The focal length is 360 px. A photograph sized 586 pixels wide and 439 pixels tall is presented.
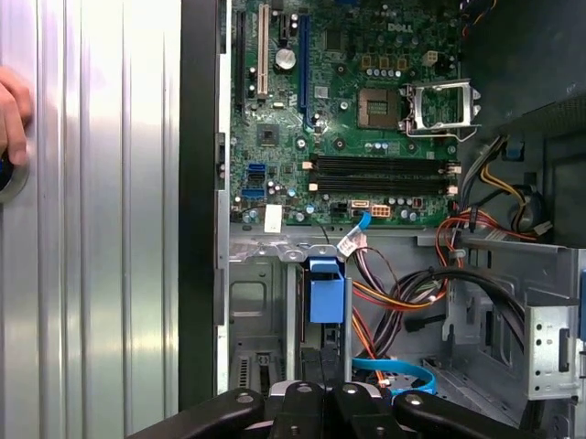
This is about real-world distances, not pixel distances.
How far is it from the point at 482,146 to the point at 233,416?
15.03 inches

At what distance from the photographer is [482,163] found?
0.362m

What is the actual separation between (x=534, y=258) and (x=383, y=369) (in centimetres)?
14.1

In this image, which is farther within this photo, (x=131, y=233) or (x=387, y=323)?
(x=131, y=233)

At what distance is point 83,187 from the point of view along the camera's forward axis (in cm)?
35.5

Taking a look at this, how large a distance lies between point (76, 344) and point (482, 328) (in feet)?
1.375

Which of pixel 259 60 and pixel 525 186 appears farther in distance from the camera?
pixel 525 186

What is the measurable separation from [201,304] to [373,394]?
4.43 inches

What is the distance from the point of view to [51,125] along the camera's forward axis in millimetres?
351

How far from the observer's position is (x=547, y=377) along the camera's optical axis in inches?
9.10

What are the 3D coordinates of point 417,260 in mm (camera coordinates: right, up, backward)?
(132, -38, -385)

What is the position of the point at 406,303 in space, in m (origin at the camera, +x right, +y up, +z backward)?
(0.098, -0.068, -0.312)

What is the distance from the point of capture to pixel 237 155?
0.351m

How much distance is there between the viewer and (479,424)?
0.319 ft

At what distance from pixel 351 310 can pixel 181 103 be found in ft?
0.518

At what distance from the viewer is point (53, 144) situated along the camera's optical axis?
0.351 m

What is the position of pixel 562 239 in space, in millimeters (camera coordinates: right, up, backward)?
(278, -15, -370)

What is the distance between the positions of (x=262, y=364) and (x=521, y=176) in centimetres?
33.8

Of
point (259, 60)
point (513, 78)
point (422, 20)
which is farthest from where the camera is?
point (422, 20)

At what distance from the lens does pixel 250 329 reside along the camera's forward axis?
0.371 meters

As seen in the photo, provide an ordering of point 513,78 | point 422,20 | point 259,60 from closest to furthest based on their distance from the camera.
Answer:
point 513,78 → point 259,60 → point 422,20

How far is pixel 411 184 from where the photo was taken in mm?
364
